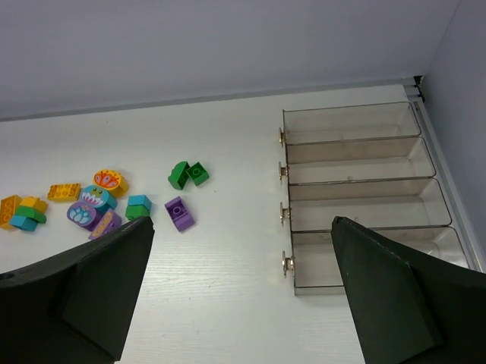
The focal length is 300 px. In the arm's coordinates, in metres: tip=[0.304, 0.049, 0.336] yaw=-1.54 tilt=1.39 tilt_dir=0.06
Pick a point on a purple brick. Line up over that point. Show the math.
Purple brick: at (183, 220)
Where the gripper would land: (275, 311)
Error right in the picture ≈ -0.150 m
Error up in the picture ≈ 0.146 m
Picture right, in the arm's axes = (cos(yaw), sin(yaw)) = (cos(-1.54), sin(-1.54)) = (0.031, -1.000)
Picture up, in the arm's axes = (-sin(yaw), cos(yaw)) = (1.000, 0.031)
Move = error right × picture right + error up × picture up = -0.150 × (0.031, -1.000) + 0.146 × (1.000, 0.031) = (0.141, 0.155) m
Goal = tip + move = (0.304, 0.049) + (0.141, 0.155) = (0.445, 0.204) m
Length of the move = √(0.141² + 0.155²) = 0.210 m
Lined up before moving (within 0.02 m)? 0.210 ≥ 0.02, so no
